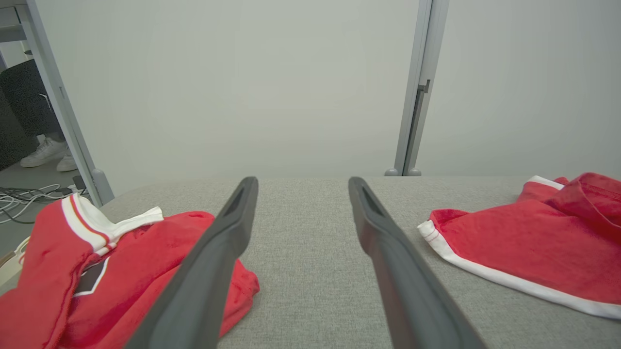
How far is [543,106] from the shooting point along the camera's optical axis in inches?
24.88

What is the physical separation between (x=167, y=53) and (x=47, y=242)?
543 mm

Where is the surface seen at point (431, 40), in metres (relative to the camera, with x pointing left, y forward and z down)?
(-0.300, 0.578, -0.313)

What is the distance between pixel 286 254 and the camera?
259mm

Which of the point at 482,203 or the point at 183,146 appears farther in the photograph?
the point at 183,146

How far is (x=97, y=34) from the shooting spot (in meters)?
0.582

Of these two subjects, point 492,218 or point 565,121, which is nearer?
point 492,218

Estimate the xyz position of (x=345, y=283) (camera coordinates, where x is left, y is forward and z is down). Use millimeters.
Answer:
(-34, 225, 111)

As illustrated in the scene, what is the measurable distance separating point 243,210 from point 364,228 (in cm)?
4.2

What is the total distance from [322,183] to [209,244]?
1.160 ft

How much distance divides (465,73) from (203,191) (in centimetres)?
68.2

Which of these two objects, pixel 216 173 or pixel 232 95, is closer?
pixel 232 95

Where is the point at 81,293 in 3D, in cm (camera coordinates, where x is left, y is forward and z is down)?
(17.4, 17.2, 9.7)

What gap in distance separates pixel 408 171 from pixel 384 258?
724 millimetres

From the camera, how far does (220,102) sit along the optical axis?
651 millimetres

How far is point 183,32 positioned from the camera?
57.9 cm

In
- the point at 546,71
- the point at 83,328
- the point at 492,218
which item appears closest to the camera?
the point at 83,328

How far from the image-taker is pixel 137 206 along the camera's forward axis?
0.373 metres

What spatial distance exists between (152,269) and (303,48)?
1.849 ft

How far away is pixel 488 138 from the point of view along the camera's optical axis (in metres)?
0.679

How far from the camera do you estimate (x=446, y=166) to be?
722 mm

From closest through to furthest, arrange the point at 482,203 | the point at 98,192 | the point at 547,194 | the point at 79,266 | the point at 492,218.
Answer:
the point at 79,266, the point at 492,218, the point at 547,194, the point at 482,203, the point at 98,192

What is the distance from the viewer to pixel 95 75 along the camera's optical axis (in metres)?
0.625
